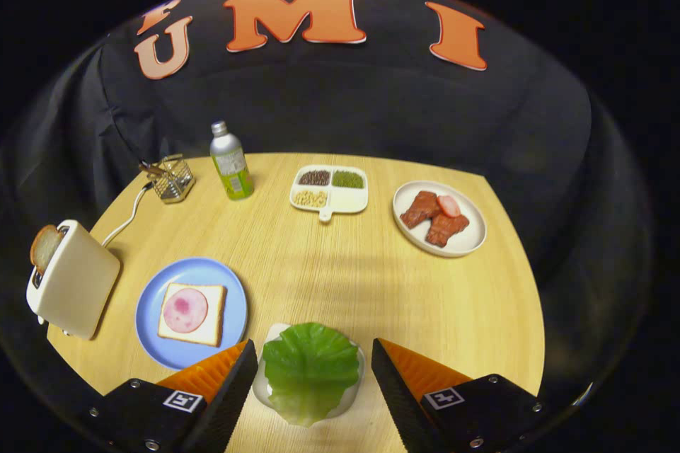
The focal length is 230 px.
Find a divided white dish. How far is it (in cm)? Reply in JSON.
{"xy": [330, 189], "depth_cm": 47.2}
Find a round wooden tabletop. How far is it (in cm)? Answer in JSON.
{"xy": [351, 284], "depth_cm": 34.8}
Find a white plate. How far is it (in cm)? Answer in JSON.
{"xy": [457, 245], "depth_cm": 36.9}
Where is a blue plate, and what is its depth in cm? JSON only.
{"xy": [194, 270], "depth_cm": 35.6}
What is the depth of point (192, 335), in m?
0.281
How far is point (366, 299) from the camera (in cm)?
33.1
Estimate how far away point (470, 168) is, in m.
0.506
